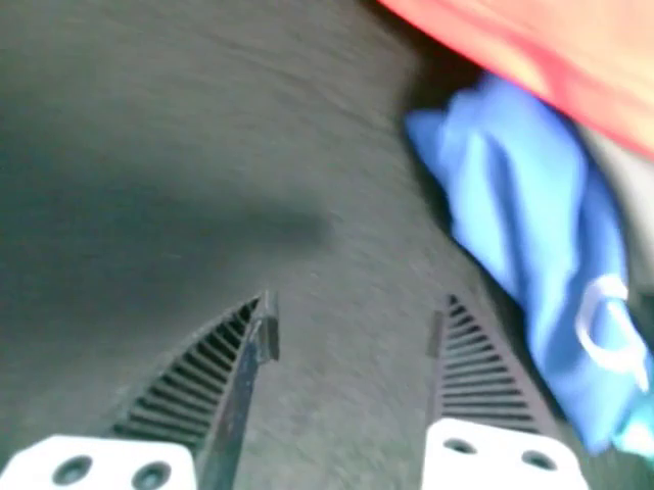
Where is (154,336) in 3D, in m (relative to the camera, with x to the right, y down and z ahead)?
(-0.064, 0.039, 0.185)

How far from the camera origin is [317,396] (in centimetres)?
18.6

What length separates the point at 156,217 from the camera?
201mm

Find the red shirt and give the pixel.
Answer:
(552, 52)

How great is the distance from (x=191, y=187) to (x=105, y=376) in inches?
3.32

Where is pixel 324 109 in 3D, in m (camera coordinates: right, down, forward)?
(0.004, -0.063, 0.225)

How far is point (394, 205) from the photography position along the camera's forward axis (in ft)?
0.706

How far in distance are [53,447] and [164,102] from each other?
177 mm

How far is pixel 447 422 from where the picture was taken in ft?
0.264

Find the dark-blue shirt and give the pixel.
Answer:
(542, 277)

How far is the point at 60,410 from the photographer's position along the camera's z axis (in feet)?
0.569

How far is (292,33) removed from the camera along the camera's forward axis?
0.237m

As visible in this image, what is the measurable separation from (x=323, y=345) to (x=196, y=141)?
10.8 centimetres

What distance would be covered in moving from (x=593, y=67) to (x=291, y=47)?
13.5cm

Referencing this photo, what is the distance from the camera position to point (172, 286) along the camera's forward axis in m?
0.192

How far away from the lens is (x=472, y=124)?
0.202m

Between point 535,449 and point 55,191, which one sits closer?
point 535,449

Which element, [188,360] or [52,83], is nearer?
[188,360]
